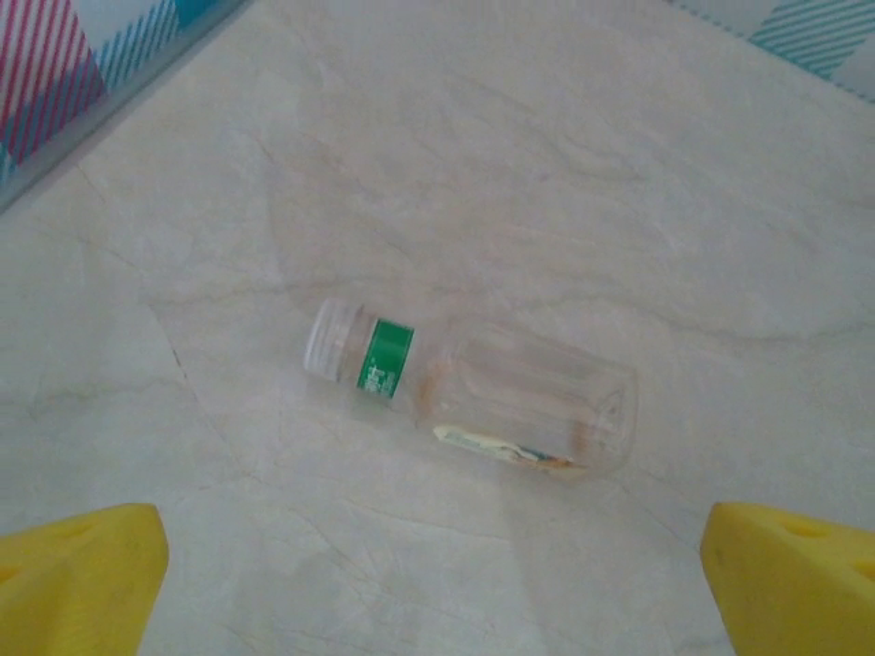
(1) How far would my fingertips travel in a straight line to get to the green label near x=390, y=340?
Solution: 16.5 centimeters.
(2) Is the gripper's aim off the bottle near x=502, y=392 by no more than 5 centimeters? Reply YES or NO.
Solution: NO.
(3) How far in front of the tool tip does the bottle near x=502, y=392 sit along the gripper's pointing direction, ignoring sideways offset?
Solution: 16.0 centimeters.
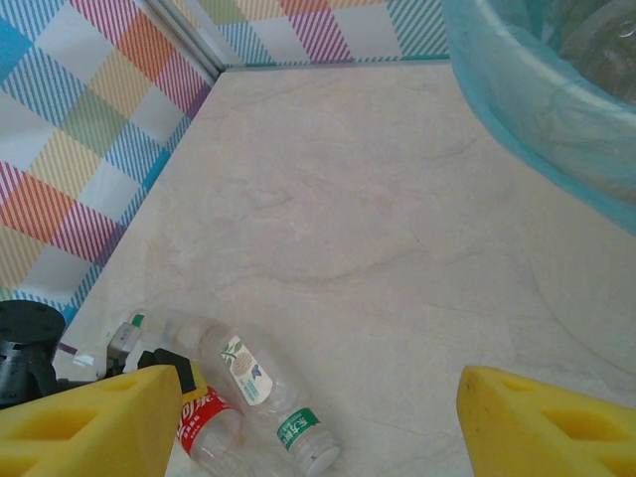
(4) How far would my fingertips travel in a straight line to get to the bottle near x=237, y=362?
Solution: 32.8 centimeters.
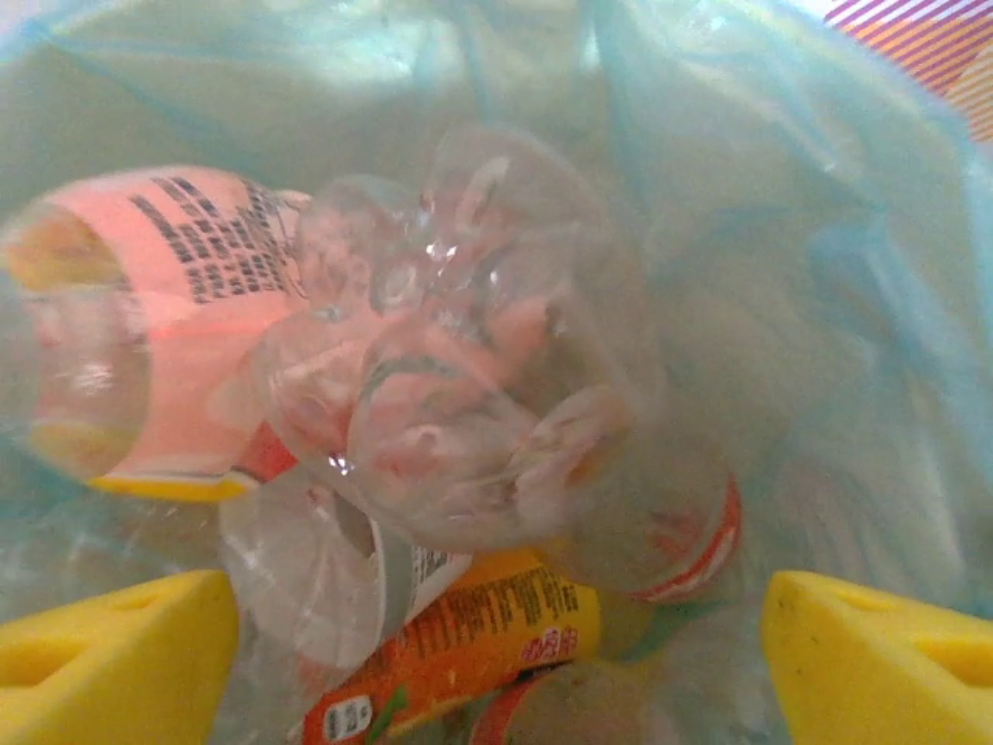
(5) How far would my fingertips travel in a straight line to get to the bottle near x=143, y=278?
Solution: 8.0 centimeters.
